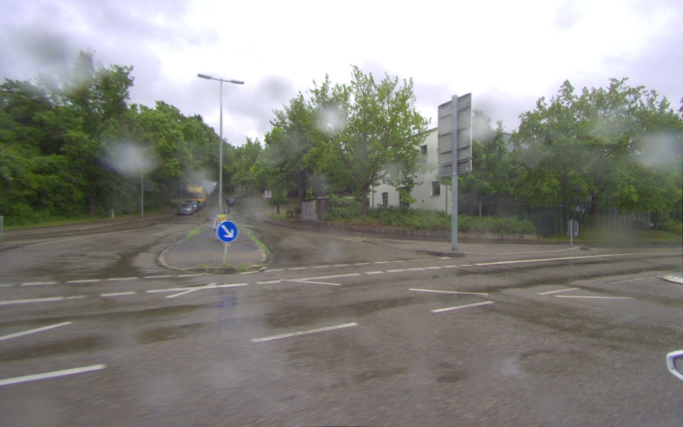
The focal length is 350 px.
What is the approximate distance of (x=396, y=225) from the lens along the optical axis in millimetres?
28515

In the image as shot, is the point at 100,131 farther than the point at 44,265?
Yes

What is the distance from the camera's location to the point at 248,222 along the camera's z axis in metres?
10.1

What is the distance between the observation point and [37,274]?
25.8 feet

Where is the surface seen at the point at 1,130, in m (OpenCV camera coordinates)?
(-25.07, -6.01, 25.66)

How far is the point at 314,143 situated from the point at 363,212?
732 centimetres

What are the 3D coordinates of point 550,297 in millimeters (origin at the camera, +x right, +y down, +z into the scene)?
(3924, 1480, 6652)

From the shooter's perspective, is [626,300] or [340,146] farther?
[340,146]

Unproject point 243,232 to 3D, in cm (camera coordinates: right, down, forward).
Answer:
(-290, 45, 1003)

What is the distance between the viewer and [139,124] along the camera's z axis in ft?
113

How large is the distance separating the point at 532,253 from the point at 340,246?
25.6 ft

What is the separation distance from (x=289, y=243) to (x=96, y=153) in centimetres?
2491

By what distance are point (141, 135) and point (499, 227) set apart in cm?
3360

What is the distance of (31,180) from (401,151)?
2842 cm

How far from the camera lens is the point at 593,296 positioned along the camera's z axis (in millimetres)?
6675

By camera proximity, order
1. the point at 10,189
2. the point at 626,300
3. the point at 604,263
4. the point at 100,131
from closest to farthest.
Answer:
the point at 626,300 < the point at 604,263 < the point at 10,189 < the point at 100,131

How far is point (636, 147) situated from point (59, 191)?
46.4 metres

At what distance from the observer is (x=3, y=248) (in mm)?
12229

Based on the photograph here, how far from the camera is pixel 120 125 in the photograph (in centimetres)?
3064

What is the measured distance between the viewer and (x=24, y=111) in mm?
28630

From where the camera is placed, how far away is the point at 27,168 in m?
23.6

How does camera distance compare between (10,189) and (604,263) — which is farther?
(10,189)

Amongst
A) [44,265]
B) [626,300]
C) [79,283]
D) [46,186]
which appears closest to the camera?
[626,300]
